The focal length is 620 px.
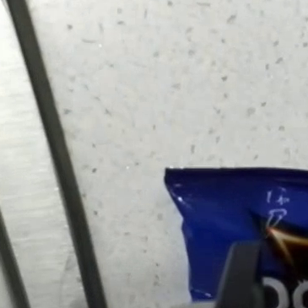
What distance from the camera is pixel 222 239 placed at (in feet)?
0.697

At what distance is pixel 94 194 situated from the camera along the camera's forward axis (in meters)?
0.265

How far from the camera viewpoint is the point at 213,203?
0.692 feet

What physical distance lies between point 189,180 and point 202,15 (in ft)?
0.248

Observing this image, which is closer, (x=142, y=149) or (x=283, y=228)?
(x=283, y=228)

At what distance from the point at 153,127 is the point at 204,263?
0.214ft

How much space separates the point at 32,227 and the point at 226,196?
0.094 m

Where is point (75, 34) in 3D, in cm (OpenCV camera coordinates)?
(-2.9, -4.6, 26.0)

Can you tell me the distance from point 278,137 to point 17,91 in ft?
0.340

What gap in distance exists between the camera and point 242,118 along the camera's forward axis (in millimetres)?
252

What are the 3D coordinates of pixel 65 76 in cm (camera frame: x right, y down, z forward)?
(-3.3, -3.0, 26.2)

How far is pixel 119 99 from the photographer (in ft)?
0.852

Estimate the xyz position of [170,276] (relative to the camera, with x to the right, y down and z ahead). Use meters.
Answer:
(0.007, 0.051, 0.264)

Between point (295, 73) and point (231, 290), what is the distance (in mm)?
138

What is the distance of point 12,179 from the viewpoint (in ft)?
0.880

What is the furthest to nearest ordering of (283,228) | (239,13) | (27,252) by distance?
1. (27,252)
2. (239,13)
3. (283,228)

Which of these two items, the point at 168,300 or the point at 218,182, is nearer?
the point at 218,182

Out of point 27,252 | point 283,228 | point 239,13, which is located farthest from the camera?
point 27,252

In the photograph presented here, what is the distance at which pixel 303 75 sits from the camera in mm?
246

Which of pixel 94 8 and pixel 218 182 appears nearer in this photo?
pixel 218 182

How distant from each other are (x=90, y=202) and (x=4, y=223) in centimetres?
3.5

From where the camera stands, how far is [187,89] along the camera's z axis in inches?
10.02

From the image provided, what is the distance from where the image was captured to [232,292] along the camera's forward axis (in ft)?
0.423
